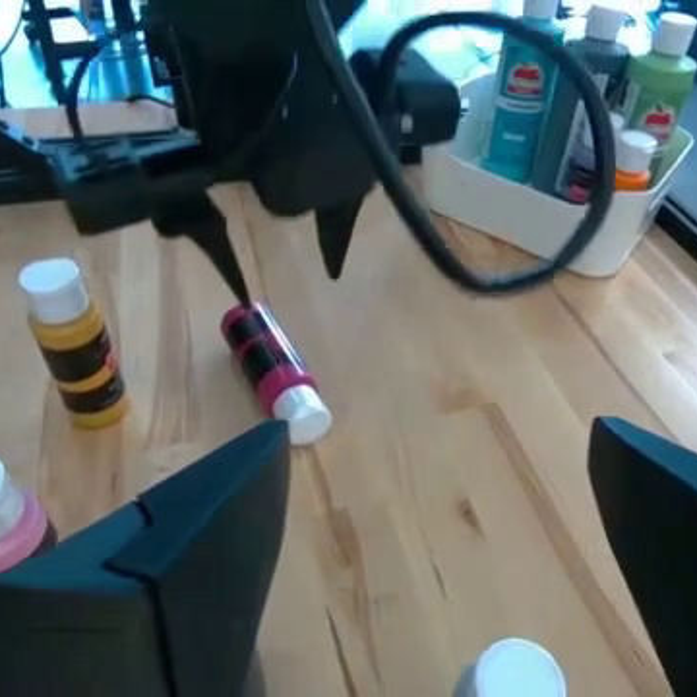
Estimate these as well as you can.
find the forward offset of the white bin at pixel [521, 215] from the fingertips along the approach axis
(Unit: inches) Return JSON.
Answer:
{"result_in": 15.7}
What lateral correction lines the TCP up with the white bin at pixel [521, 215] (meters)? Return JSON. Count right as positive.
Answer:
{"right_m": 0.087}
